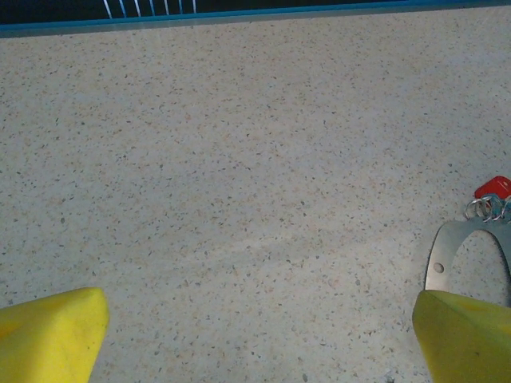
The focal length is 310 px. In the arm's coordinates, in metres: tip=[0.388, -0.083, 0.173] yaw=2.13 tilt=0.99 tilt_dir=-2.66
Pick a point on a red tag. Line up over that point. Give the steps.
Red tag: at (499, 185)
Going straight down, the gripper lands at: (238, 340)
Gap right in the picture ~ 0.249 m
Gap up in the picture ~ 0.136 m
Picture right, in the arm's axes = (cos(yaw), sin(yaw)) = (cos(2.13), sin(2.13)) = (-0.531, 0.848)
Picture up, in the arm's axes = (-sin(yaw), cos(yaw)) = (-0.848, -0.531)
Move = gap right * picture right + gap up * picture up = 0.249 * (-0.531, 0.848) + 0.136 * (-0.848, -0.531) = (-0.248, 0.139) m
Goal = tip + move = (0.388, -0.083) + (-0.248, 0.139) = (0.140, 0.056) m
Length of the move = sqrt((-0.248)**2 + 0.139**2) = 0.284 m
Lined up before moving (within 0.02 m)? 0.284 >= 0.02, so no
